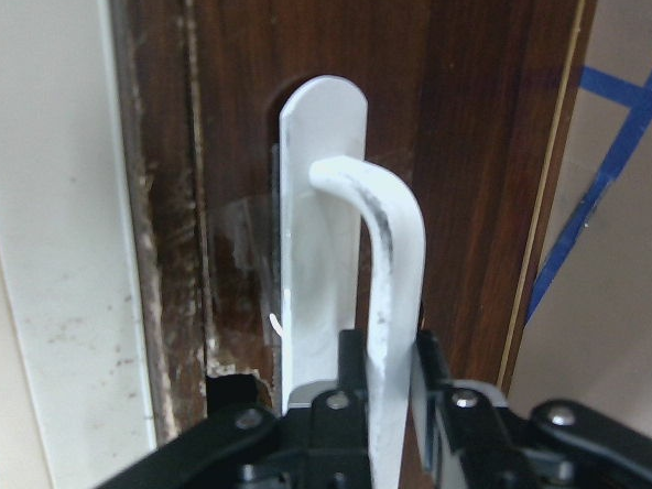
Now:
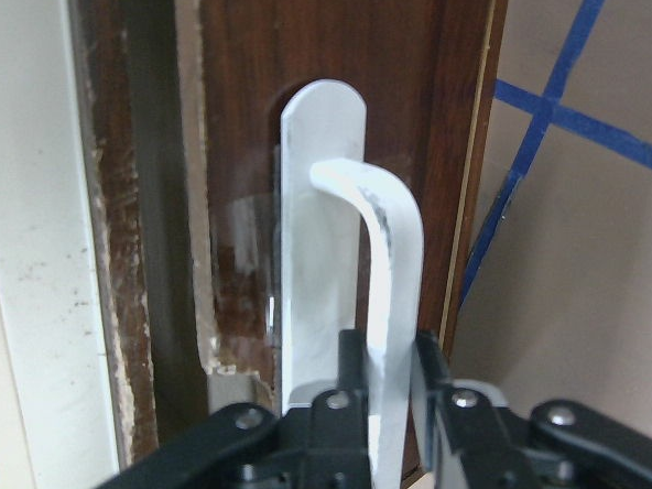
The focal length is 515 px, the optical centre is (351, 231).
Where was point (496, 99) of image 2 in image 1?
[583, 90]
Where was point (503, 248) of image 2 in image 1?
[584, 260]
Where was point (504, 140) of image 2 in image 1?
[592, 137]
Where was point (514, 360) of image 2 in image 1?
[592, 384]
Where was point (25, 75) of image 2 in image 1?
[53, 80]
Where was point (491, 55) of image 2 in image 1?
[581, 39]
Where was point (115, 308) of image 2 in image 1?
[166, 368]
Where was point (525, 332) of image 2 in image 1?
[607, 353]
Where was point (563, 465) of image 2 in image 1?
on the gripper
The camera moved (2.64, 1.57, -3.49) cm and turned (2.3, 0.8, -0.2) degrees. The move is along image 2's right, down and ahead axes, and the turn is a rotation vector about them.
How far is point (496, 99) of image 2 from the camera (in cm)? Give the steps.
Match in image 1: (583, 90)
Lens distortion: small
Without the rotation = (583, 90) rotated by (-2.3, -0.8, 0.2) degrees = (573, 114)
Shift in x = 573 - 496 = 77 px
Pixels from centre = 573 - 351 = 222 px
Depth = (focal length * move right - pixels from centre * move ahead) / shift = (515 * 2.64 - 222 * (-3.49)) / 77 = (1359.6 - (-774.78)) / 77 = 2134.38 / 77 = 27.7 cm
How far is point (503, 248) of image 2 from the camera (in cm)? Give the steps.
Match in image 1: (584, 260)
Lens distortion: small
Without the rotation = (584, 260) rotated by (-2.3, -0.8, 0.2) degrees = (576, 281)
Shift in x = 576 - 503 = 73 px
Pixels from centre = 576 - 351 = 225 px
Depth = (focal length * move right - pixels from centre * move ahead) / shift = (515 * 2.64 - 225 * (-3.49)) / 73 = (1359.6 - (-785.25)) / 73 = 2144.85 / 73 = 29.4 cm
